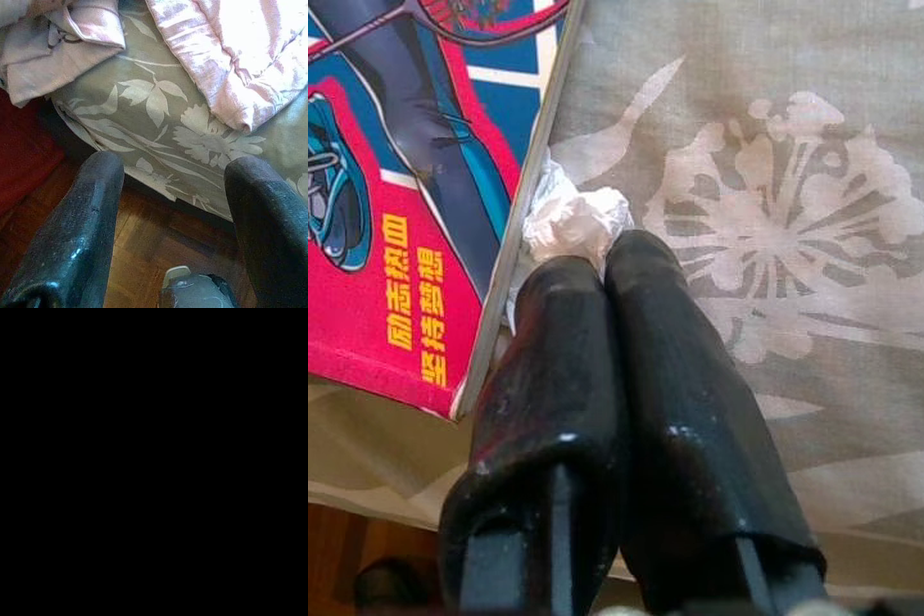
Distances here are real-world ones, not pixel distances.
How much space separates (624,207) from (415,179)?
45mm

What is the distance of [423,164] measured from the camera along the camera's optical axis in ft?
0.348

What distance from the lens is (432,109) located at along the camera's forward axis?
106 millimetres

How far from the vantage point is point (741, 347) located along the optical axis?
0.372ft

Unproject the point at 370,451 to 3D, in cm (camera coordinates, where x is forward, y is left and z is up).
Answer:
(13.2, 6.5, -3.8)

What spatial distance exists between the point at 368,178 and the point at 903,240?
0.113 metres

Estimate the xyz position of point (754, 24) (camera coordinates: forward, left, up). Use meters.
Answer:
(0.113, -0.030, 0.062)

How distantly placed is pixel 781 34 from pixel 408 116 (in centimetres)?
8.2

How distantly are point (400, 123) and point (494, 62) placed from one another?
0.024 meters

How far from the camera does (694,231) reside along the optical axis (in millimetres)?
113

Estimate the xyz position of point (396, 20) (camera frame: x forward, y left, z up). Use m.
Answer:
(0.106, 0.046, 0.061)

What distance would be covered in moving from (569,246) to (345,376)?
0.056m

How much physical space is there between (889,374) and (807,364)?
1.7cm

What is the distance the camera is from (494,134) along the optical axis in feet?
0.347

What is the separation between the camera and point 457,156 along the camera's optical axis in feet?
0.347

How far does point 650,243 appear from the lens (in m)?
0.113

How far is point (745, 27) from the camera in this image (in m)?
0.113

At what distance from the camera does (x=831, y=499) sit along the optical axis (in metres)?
0.118
